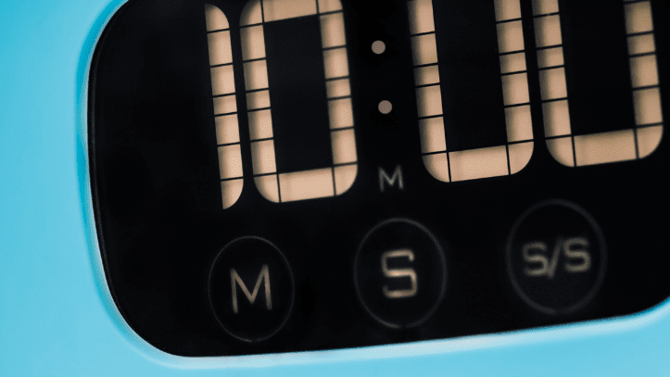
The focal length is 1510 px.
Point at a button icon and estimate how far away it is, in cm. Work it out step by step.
Pixel: (556, 257)
Edges: (552, 200), (562, 314)
Apparent size = √((562 - 552)² + (314 - 200)²) = 114 px
True size ≈ 1.1 cm
Depth = focal length · true size / apparent size = 1510 · 1.1 / 114 = 14.6 cm
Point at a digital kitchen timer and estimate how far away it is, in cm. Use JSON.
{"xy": [442, 157], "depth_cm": 14.6}
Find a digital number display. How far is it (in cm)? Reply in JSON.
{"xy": [405, 140], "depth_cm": 14.7}
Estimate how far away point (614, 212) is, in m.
0.14
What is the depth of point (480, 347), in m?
0.14
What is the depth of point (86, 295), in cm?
15.3
